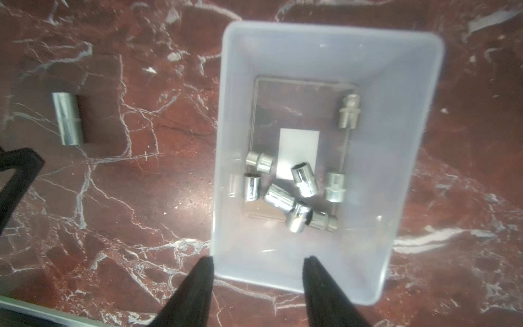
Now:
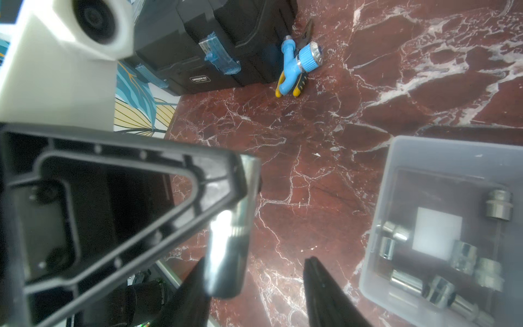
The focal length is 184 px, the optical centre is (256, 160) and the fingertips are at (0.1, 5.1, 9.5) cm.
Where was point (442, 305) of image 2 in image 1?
[300, 228]
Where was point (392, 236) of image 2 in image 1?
[256, 171]
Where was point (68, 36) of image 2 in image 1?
out of view
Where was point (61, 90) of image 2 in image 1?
out of view
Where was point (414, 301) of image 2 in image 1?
[278, 237]
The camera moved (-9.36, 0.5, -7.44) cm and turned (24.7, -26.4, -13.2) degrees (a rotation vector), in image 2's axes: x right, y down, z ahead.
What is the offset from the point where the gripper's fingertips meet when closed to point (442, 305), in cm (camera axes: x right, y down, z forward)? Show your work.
Same point in image 1: (300, 228)
Lens distortion: small
Without the rotation = (300, 228) rotated by (-24.7, 26.4, 13.2) degrees = (410, 422)
Disparity in y = 422 - 305 = 117 px
Pixels from centre = 422 - 160 = 262 px
Depth = (focal length * move down - pixels from centre * move ahead) / disparity = (184 * 0.5 - 262 * (-7.44)) / 117 = (92 - (-1949.28)) / 117 = 2041.28 / 117 = 17.4 cm
Right of the camera: about 17.6 cm
Down from the camera: about 12.7 cm
Offset = (right, down, depth) - fingertips = (17.6, 12.7, 17.4) - (0.1, 5.1, 9.5) = (17.5, 7.6, 7.9) cm
Between the fingers? no
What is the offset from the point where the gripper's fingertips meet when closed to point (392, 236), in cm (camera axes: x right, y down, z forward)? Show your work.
Same point in image 1: (256, 171)
Lens distortion: small
Without the rotation = (256, 171) rotated by (-24.7, 26.4, 13.2) degrees = (340, 278)
Disparity in x = 340 - 392 = -52 px
Pixels from centre = 340 - 256 = 84 px
Depth = (focal length * move right - pixels from centre * move ahead) / disparity = (184 * (-9.36) - 84 * (-7.44)) / (-52) = (-1722.24 - (-624.96)) / (-52) = -1097.28 / (-52) = 21.1 cm
Right of the camera: about 15.6 cm
Down from the camera: about 8.2 cm
Offset = (right, down, depth) - fingertips = (15.6, 8.2, 21.1) - (0.1, 5.1, 9.5) = (15.5, 3.1, 11.6) cm
Between the fingers? no
